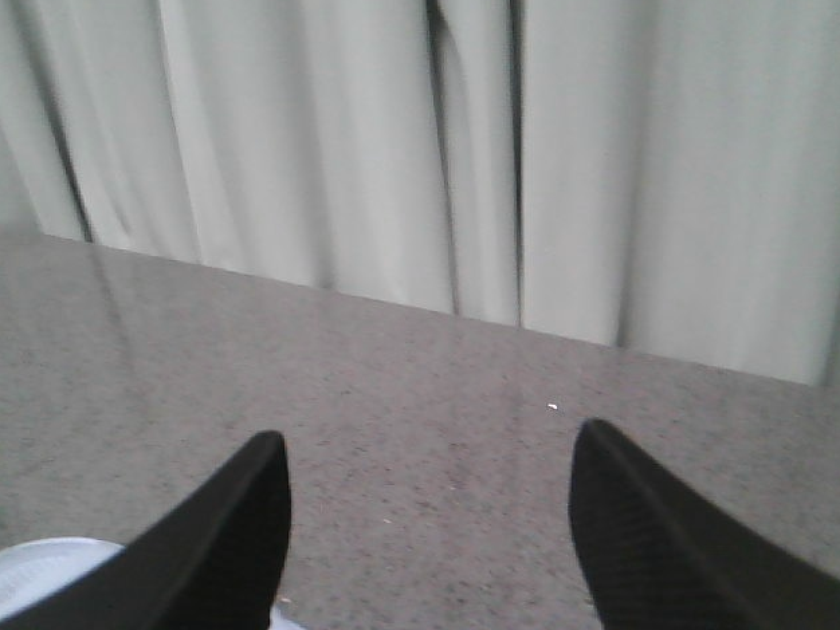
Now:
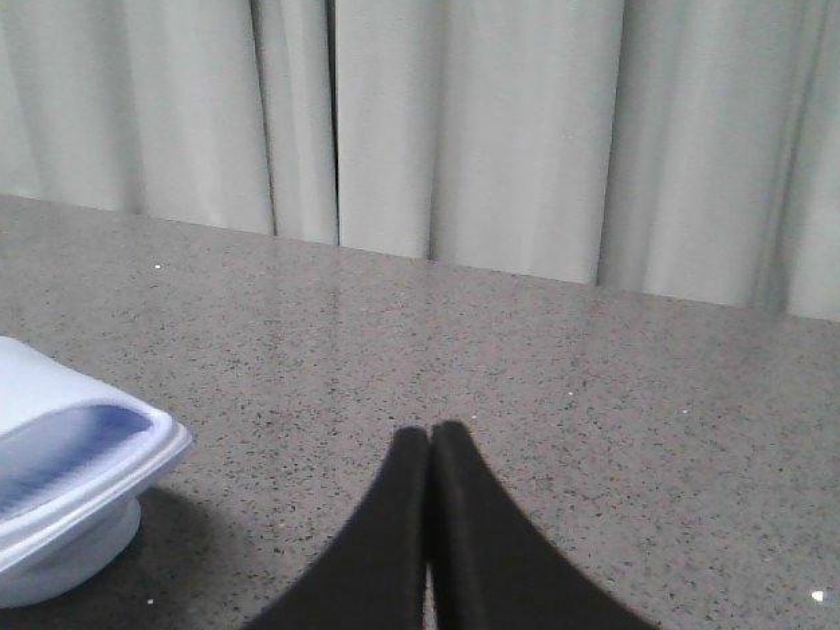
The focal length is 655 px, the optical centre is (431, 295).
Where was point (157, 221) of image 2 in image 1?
[345, 299]
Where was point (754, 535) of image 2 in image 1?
out of view
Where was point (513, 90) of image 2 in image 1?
[720, 170]
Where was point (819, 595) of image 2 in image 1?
out of view
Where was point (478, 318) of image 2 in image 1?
[681, 442]
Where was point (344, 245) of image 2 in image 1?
[528, 328]
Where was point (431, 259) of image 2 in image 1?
[622, 346]
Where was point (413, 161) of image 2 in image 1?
[601, 246]
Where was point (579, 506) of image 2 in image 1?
out of view
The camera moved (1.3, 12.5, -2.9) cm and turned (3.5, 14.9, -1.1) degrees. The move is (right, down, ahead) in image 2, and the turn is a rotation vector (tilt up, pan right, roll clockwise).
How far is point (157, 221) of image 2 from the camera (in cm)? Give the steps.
In image 1: (345, 299)
Lens distortion: small
With the camera's turn undone = (345, 299) rotated by (-3.5, -14.9, 1.1) degrees = (160, 338)
Shift in y = 338 - 221 = 117 px
Pixels from centre = 338 - 295 = 43 px
Depth = (focal length × move down - pixels from centre × move ahead) / shift = (655 × 12.5 - 43 × (-2.9)) / 117 = (8187.5 - (-124.7)) / 117 = 8312.2 / 117 = 71.0 cm
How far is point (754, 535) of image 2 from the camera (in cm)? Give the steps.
In image 1: out of view, so can't triangulate
Depth by eye ≈ 33.4 cm
